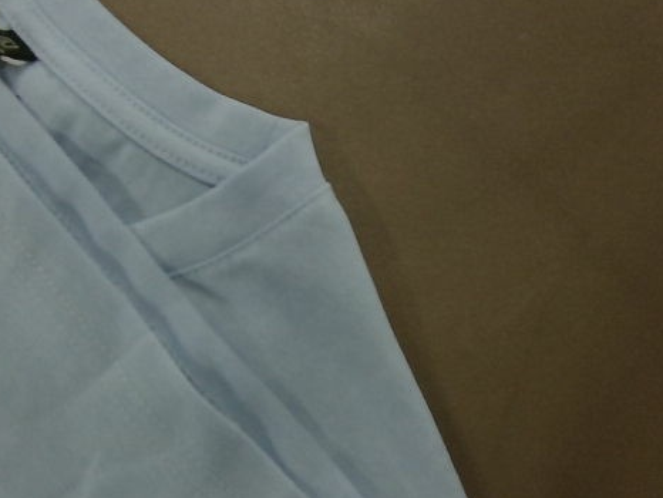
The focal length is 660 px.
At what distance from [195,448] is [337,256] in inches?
2.46

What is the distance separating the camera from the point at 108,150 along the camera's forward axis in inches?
7.27

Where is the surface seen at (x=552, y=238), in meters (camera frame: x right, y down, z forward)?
(0.056, -0.003, 0.172)

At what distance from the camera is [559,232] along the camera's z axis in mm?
172

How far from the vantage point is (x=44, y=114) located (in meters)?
0.186

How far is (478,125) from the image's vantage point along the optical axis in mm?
178

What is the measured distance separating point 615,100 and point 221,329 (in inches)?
4.71

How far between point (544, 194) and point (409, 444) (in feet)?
0.238

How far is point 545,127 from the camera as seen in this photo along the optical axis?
176mm

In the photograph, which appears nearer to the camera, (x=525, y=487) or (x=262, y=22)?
(x=525, y=487)

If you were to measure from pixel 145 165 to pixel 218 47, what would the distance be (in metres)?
0.040

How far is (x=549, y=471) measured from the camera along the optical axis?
0.164m

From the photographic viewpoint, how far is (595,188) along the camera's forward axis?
0.567ft

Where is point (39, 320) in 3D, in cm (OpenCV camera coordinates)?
(-8.2, 2.0, 18.0)

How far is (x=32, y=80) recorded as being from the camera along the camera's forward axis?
188 millimetres

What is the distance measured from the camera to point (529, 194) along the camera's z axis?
174 millimetres

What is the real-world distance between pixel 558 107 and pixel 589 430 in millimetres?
82

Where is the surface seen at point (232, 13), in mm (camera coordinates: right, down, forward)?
(-29, -69, 188)

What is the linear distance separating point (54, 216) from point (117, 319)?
0.036 meters
